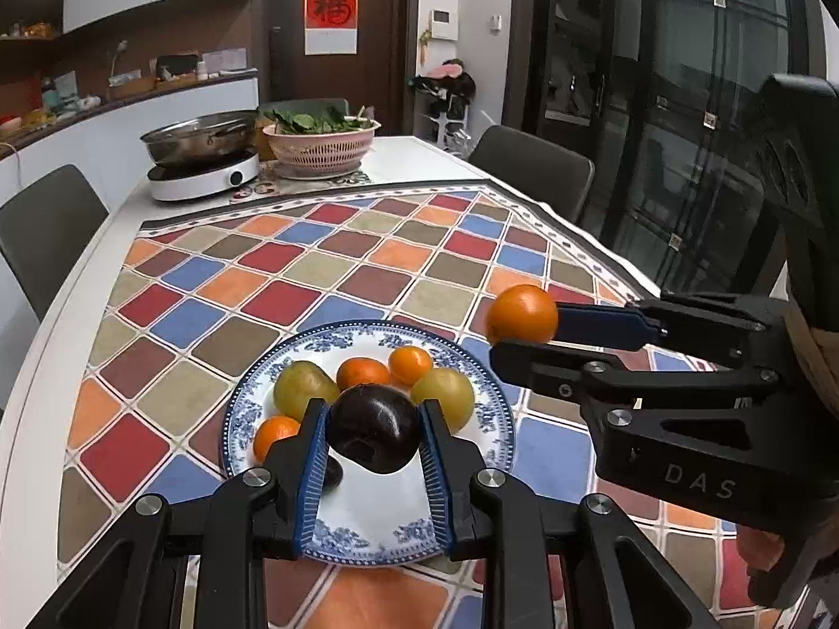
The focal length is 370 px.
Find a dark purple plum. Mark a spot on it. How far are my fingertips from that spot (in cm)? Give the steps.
Where the fingertips would meet: at (372, 412), depth ≈ 13.1 cm
Dark purple plum: at (375, 428), depth ≈ 10.3 cm
Forward = object depth - fingertip depth = 10.3 - 13.1 = -2.8 cm
Right of the fingertips ≈ 0.1 cm
Down from the fingertips ≈ -0.3 cm
Straight-line distance = √(forward² + right² + down²) = √((-2.8)² + 0.1² + (-0.3)²) = 2.8 cm
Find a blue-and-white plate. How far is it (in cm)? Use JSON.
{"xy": [378, 550], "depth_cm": 18.6}
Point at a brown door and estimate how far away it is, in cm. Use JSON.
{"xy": [382, 31], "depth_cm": 182.5}
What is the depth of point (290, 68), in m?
1.824
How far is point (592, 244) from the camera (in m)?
0.536
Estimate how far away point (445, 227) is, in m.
0.546
